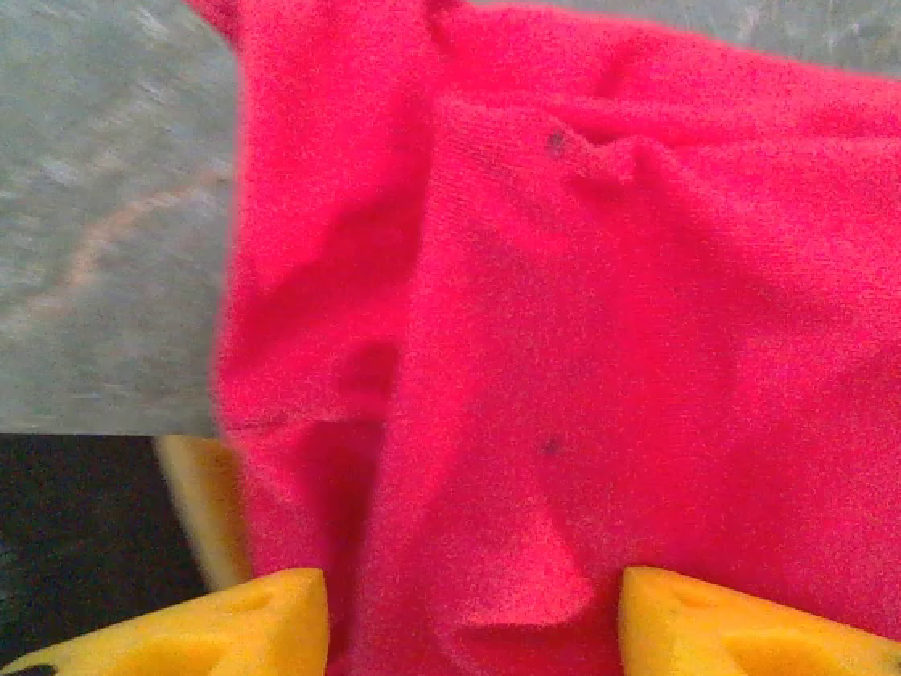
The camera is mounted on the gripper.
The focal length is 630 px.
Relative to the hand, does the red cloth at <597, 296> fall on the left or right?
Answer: right
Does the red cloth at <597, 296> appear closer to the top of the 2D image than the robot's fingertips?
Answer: yes
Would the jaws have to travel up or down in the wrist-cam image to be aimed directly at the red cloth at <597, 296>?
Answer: up
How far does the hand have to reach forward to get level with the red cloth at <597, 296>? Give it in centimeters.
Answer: approx. 2.5cm
